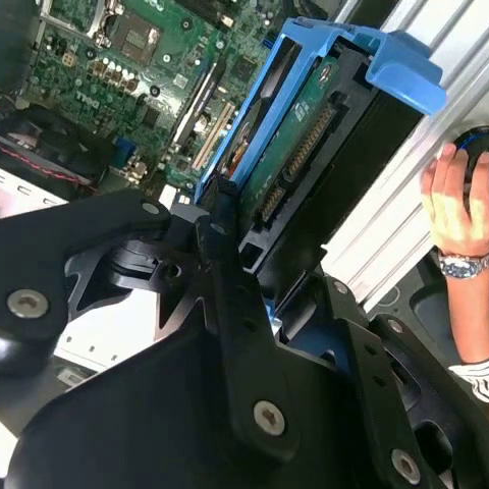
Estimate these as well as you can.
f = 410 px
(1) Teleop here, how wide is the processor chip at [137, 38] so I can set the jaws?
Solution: ~1.6 inches
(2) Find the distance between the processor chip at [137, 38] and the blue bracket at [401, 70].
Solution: ~15.0 inches
